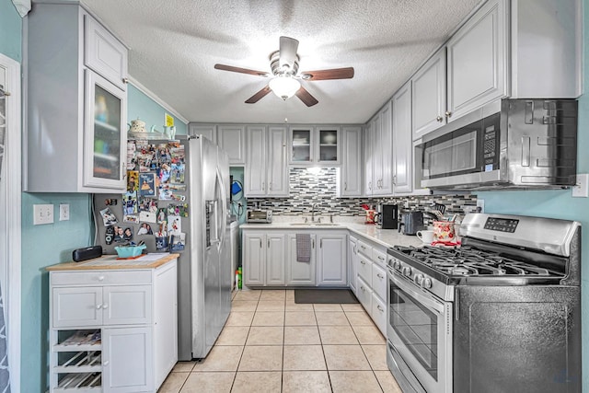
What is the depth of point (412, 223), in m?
2.750
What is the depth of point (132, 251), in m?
1.849
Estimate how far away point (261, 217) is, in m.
4.016
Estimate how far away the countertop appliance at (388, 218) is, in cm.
339.1
